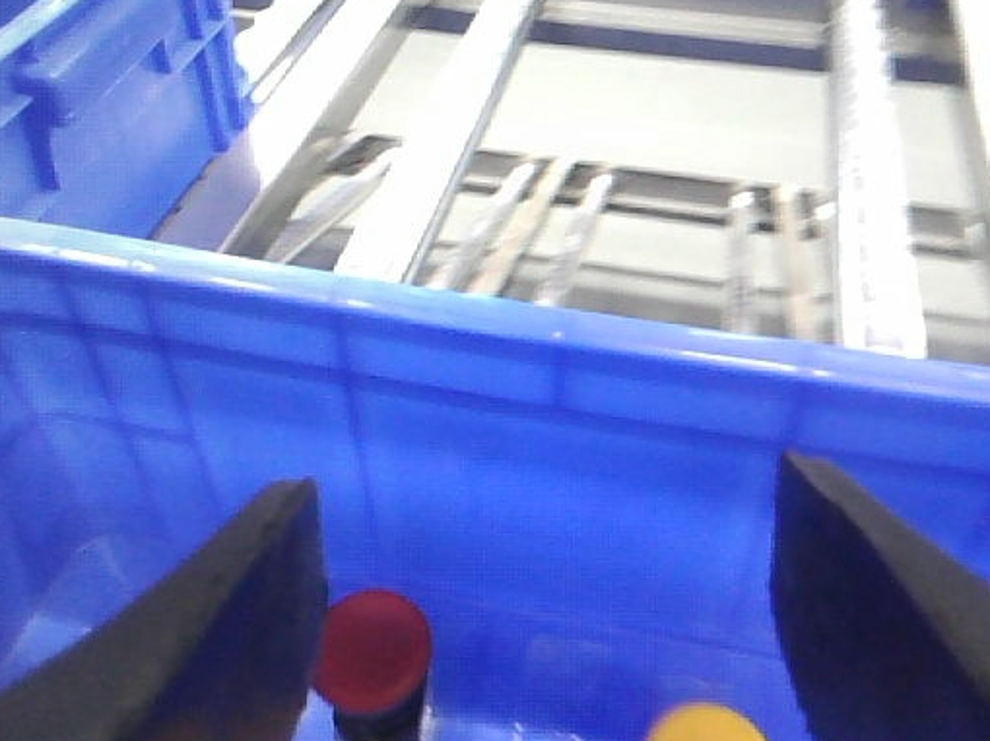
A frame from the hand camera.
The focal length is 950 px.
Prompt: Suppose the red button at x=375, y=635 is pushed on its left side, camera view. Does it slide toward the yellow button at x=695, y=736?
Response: Yes

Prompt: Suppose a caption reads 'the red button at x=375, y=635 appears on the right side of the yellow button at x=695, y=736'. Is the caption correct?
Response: No

